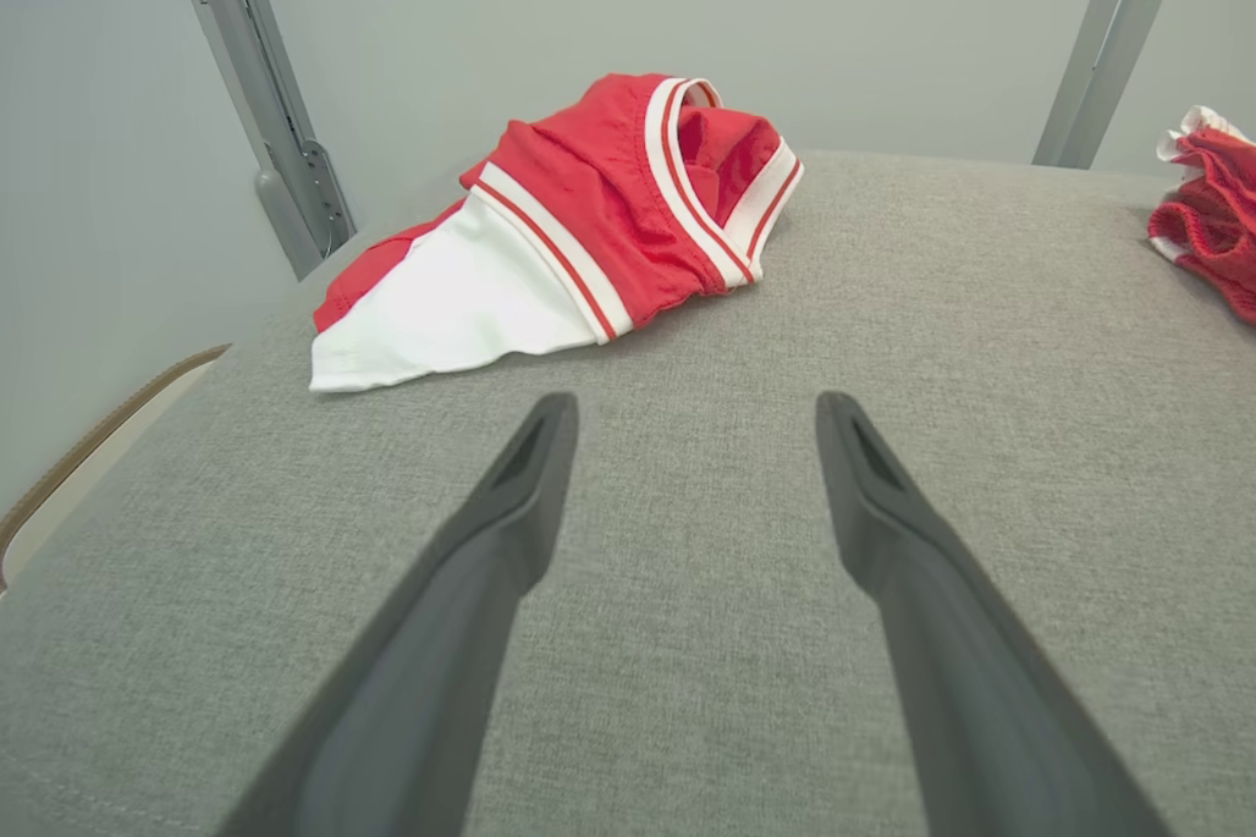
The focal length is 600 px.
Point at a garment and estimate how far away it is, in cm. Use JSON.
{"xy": [610, 221], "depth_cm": 26.7}
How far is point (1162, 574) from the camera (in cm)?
19.0
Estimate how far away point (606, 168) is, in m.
0.274
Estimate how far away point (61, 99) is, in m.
0.473
